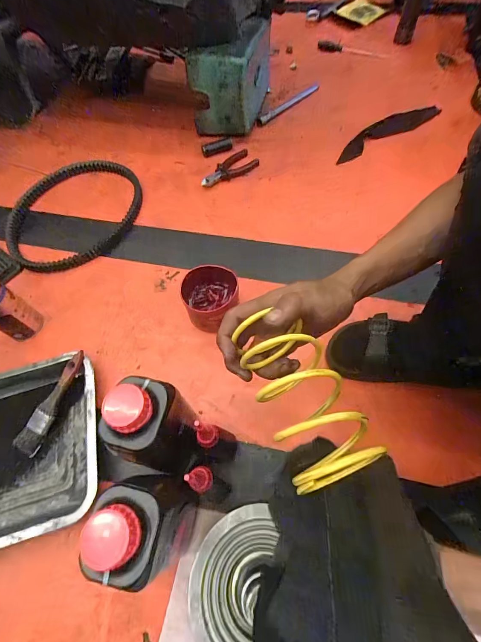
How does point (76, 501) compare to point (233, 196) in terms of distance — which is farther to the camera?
point (233, 196)

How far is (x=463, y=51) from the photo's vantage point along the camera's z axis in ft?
3.366

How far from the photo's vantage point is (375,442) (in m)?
0.516

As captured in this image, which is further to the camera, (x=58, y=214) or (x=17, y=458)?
(x=58, y=214)

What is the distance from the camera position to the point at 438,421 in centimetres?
49.8

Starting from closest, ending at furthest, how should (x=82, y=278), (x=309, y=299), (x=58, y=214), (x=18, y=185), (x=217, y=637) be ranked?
(x=309, y=299) → (x=217, y=637) → (x=82, y=278) → (x=58, y=214) → (x=18, y=185)

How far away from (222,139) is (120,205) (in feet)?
1.069

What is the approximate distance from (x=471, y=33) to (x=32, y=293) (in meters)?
1.467

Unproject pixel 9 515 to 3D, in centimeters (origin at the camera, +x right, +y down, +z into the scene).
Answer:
(-33.6, 28.1, 47.5)

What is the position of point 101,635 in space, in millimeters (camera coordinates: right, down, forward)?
(-177, 397, 422)

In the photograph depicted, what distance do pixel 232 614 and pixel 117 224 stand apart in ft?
2.389

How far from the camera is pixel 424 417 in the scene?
506mm

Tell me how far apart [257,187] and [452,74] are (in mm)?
899

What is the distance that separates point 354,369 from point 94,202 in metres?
0.705

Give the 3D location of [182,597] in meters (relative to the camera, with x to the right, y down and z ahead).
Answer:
(-0.074, 0.353, 0.426)

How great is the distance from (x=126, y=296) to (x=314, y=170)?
59.8 centimetres

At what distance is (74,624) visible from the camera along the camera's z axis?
426mm

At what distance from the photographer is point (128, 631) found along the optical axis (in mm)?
423

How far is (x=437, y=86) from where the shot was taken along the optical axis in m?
1.132

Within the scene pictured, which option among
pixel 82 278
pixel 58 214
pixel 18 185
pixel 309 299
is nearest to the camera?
pixel 309 299

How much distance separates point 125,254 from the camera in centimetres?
71.0

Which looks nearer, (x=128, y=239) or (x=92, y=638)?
(x=92, y=638)

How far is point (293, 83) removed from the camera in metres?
1.018
